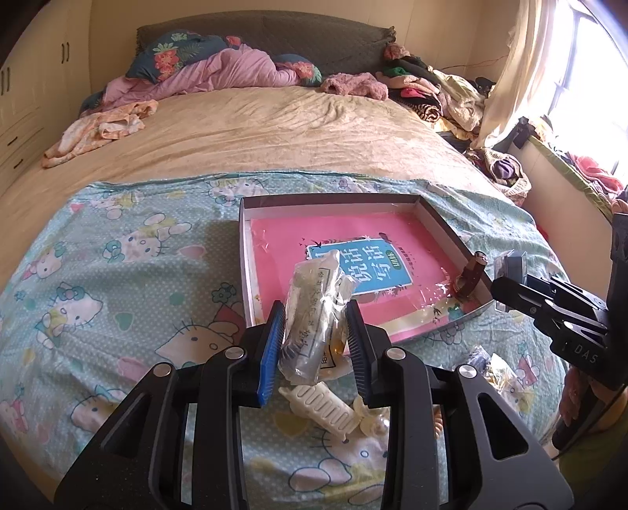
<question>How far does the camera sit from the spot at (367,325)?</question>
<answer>3.8 inches</answer>
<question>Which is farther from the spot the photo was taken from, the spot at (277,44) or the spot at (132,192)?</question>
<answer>The spot at (277,44)</answer>
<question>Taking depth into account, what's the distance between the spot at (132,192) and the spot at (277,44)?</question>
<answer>68.1 inches</answer>
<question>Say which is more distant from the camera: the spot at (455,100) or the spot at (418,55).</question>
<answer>The spot at (418,55)</answer>
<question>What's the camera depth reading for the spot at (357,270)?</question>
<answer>11.4 inches</answer>
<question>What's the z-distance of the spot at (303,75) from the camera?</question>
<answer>45.9 inches</answer>
